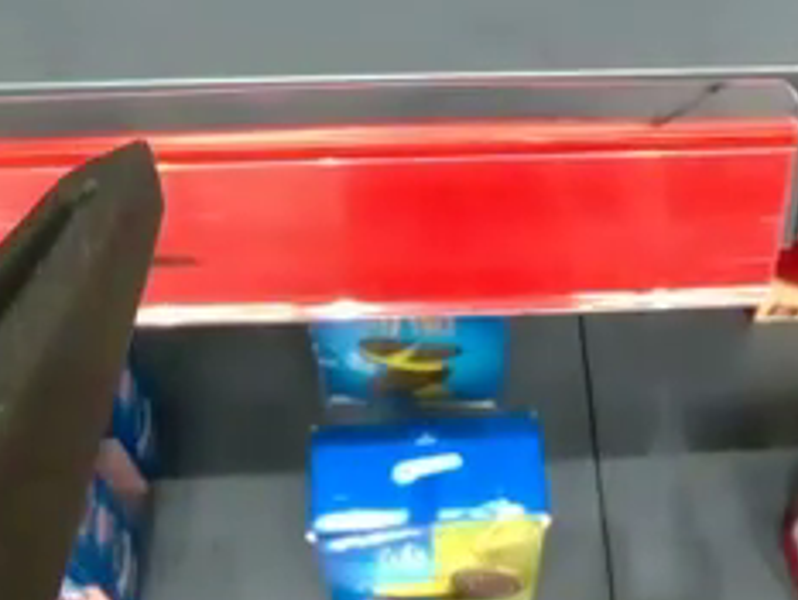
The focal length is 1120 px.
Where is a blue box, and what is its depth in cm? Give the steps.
Location: (429, 488)
Edges: (309, 524), (548, 510)
Size in the image = √((548 - 309)² + (524 - 510)²) = 239 px
Real size ≈ 9.3 cm
Depth = focal length × real size / size in the image = 1120 × 9.3 / 239 = 43.6 cm
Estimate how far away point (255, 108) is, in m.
0.204
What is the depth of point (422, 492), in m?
0.439
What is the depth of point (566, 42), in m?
0.209
